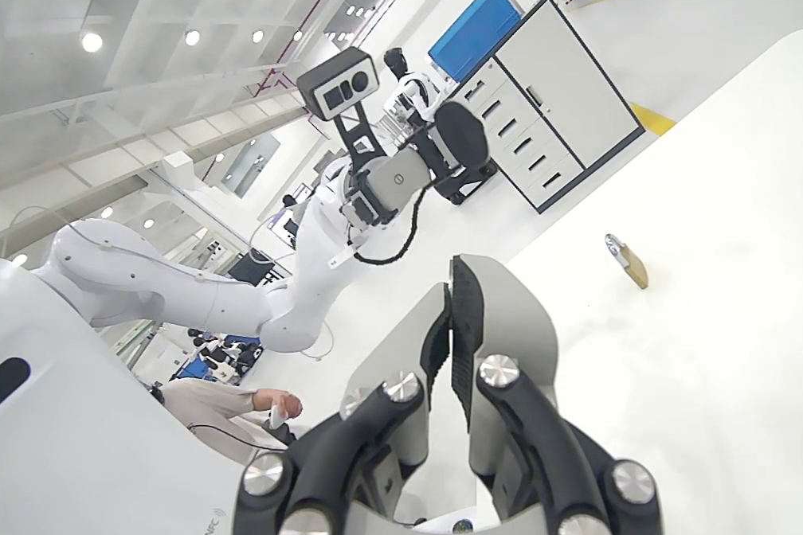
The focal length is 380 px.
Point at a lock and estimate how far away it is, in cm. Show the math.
Pixel: (626, 259)
Endpoints: (606, 235), (648, 283)
Apparent span = √((648 − 606)² + (283 − 235)²) = 64 px
True span ≈ 6.6 cm
Distance from the camera = focal length × true span ÷ apparent span = 380 × 6.6 ÷ 64 = 39.2 cm
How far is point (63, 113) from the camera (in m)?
3.662
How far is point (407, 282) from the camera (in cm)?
355.9
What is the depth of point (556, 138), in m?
2.232
